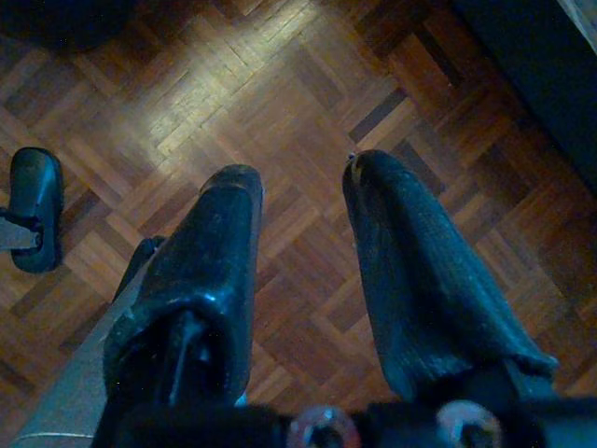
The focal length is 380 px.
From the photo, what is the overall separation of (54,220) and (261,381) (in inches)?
18.17

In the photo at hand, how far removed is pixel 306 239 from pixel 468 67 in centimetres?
42.8

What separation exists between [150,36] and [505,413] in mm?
686

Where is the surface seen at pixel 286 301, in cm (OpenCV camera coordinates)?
(-1.7, 15.0, 69.6)

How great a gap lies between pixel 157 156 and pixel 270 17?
300mm

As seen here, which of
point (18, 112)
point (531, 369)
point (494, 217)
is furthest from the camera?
point (494, 217)

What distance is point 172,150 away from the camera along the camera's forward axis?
628 millimetres

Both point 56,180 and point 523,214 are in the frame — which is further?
point 523,214

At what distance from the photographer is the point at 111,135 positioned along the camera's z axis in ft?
2.010

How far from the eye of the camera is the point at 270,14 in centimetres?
61.5

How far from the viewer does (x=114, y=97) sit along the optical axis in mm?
604

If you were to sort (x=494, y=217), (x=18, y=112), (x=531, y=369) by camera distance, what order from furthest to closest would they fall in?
(x=494, y=217) → (x=18, y=112) → (x=531, y=369)

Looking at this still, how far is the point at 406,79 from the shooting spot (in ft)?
2.159

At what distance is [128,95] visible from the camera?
60.7 cm

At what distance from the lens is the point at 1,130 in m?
0.594

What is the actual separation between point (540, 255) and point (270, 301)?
55.0 cm

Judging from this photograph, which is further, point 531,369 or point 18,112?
point 18,112

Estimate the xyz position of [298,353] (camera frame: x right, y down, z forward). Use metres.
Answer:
(0.004, 0.251, 0.712)

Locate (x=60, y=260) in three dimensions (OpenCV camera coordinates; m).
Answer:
(-0.402, 0.067, 0.634)

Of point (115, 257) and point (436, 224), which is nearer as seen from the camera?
point (436, 224)

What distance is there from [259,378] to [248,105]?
503 mm

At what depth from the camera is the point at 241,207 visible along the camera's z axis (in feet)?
0.228

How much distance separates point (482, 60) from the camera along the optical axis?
26.29 inches
